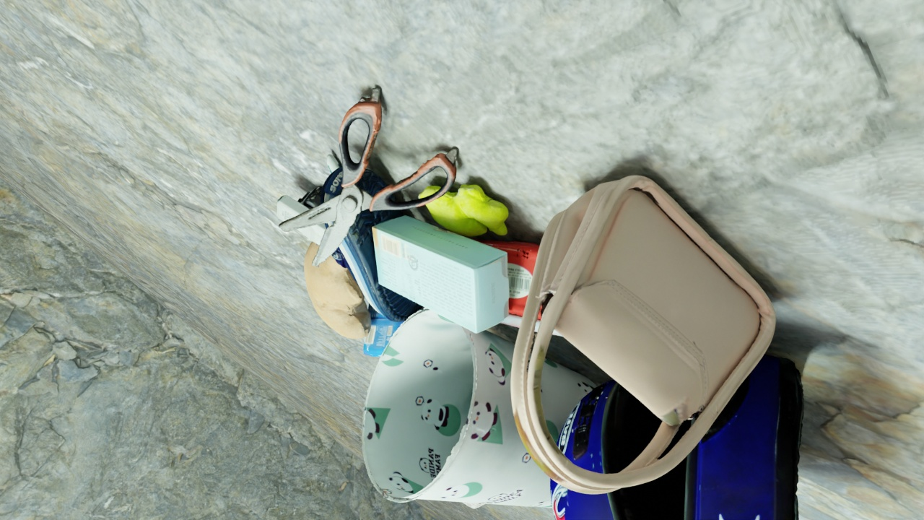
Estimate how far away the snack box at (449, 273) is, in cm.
71.8
